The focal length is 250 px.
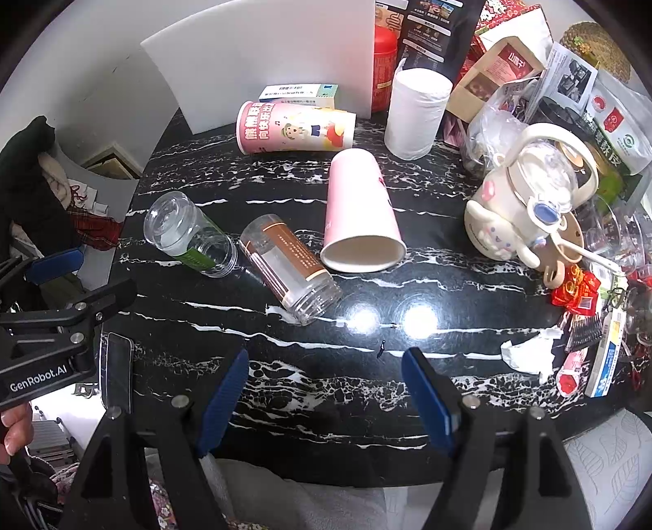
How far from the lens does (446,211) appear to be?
0.333 m

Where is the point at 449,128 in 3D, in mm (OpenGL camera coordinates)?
(211, 239, -350)

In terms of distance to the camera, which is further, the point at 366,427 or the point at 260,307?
the point at 260,307

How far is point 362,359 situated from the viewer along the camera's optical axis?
0.282 m

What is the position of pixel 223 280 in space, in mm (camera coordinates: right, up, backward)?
(-142, -20, -328)

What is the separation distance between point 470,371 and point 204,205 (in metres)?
0.463

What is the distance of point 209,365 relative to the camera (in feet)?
0.963

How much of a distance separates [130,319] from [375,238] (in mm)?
408

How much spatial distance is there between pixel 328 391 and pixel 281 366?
6.4 centimetres

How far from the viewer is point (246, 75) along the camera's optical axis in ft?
1.057

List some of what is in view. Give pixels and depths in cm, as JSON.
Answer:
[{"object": "brown label", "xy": [293, 248], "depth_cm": 26.9}, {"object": "cream kettle-shaped jug", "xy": [527, 203], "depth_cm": 17.6}, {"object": "plain pink paper cup", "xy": [360, 212], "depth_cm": 24.7}, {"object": "printed pink cup", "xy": [294, 127], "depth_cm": 32.0}]

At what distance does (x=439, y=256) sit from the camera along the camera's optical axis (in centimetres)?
31.3

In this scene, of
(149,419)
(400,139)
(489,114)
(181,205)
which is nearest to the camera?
(149,419)

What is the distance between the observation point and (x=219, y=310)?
0.315m

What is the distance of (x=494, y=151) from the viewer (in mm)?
245

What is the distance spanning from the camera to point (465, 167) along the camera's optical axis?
344 mm

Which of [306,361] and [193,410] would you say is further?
[306,361]

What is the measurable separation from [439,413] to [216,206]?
39.5 centimetres
